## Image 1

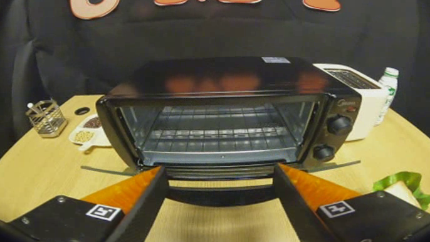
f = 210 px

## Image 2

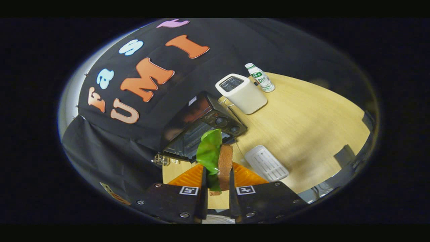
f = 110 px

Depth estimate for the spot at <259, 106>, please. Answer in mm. ~420 millimeters.
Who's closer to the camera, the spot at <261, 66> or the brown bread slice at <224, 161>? The brown bread slice at <224, 161>.
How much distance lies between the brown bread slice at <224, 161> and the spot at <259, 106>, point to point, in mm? ~366 millimeters.
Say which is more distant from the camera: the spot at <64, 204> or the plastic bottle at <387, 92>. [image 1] The plastic bottle at <387, 92>.
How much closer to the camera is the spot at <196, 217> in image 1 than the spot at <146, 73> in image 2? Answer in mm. 236 millimeters.
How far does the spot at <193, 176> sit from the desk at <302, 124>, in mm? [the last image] ~342 millimeters.
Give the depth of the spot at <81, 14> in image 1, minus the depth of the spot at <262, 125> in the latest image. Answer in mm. 197 millimeters.
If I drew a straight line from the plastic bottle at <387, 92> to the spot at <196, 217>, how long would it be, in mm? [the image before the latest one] ~456 millimeters.
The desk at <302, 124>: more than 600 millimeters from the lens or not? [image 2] No.
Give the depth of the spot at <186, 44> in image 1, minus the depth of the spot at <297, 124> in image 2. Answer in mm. 361 millimeters.
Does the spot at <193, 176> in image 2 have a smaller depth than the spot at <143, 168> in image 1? Yes.
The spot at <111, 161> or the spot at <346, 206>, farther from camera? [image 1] The spot at <111, 161>.
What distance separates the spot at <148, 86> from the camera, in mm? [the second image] ~590 millimeters.
